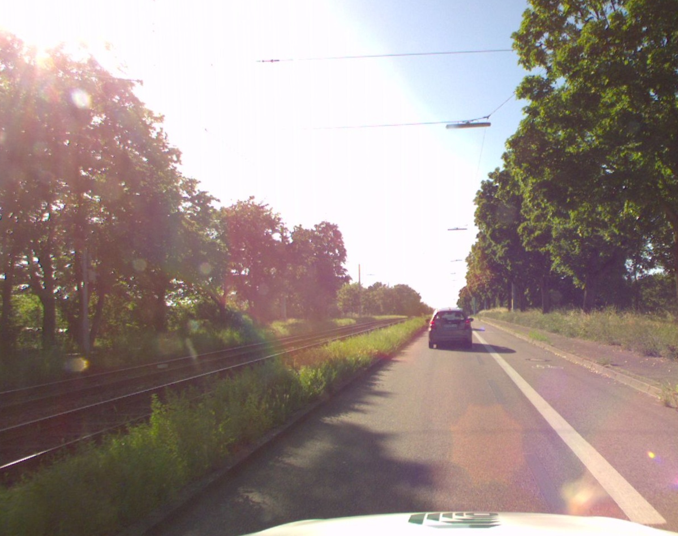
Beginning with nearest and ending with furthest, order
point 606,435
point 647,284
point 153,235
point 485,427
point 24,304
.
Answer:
1. point 606,435
2. point 485,427
3. point 153,235
4. point 647,284
5. point 24,304

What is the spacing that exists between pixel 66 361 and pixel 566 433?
45.3 feet

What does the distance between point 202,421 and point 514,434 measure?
3.36 m

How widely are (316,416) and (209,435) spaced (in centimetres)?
271

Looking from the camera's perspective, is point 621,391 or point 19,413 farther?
point 19,413

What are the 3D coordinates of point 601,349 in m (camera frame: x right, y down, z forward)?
(7.95, 2.41, 15.32)

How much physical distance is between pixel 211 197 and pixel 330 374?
3944cm

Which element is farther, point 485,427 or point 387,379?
point 387,379

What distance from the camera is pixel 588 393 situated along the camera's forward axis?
28.6ft

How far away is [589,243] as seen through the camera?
2596cm

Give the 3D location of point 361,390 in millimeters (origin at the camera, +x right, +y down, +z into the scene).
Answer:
(462, 2231, 10105)

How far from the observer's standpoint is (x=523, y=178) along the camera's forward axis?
14690 mm

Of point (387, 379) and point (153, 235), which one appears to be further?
point (153, 235)

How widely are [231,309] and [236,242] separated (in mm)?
18890

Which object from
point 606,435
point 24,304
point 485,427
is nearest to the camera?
point 606,435

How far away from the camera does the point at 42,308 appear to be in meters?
35.9

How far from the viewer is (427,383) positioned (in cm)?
1056

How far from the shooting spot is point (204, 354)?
20850 mm

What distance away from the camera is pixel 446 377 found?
11.3m

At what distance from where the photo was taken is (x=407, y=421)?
7122 millimetres

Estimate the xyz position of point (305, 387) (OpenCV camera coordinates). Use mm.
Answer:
(-447, 1792, 8471)

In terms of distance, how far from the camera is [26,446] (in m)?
7.48

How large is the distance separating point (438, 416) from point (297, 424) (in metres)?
1.86
